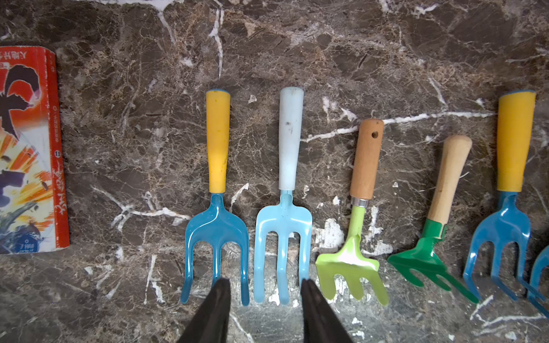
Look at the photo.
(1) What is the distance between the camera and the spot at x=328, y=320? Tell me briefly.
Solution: The estimated depth of the spot at x=328, y=320 from the camera is 6.9 cm.
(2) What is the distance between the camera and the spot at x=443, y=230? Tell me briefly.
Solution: The estimated depth of the spot at x=443, y=230 from the camera is 23.2 cm.
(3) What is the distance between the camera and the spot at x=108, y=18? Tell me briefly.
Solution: The estimated depth of the spot at x=108, y=18 from the camera is 22.3 cm.
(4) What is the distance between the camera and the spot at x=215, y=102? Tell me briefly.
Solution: The estimated depth of the spot at x=215, y=102 from the camera is 20.8 cm.
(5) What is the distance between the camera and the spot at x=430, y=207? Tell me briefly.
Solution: The estimated depth of the spot at x=430, y=207 from the camera is 23.9 cm.
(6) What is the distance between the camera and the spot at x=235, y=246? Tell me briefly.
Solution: The estimated depth of the spot at x=235, y=246 from the camera is 23.4 cm.
